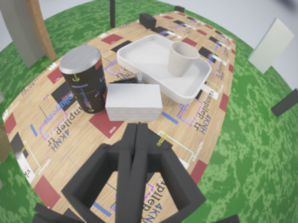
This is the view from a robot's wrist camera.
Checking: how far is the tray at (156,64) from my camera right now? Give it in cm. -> The depth is 32.6 cm.
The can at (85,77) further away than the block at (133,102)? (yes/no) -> No
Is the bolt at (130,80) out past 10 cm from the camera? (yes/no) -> Yes
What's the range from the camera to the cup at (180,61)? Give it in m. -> Close to 0.258 m.
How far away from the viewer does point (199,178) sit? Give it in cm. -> 20.0 cm or so.
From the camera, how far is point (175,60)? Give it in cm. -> Close to 26.4 cm.
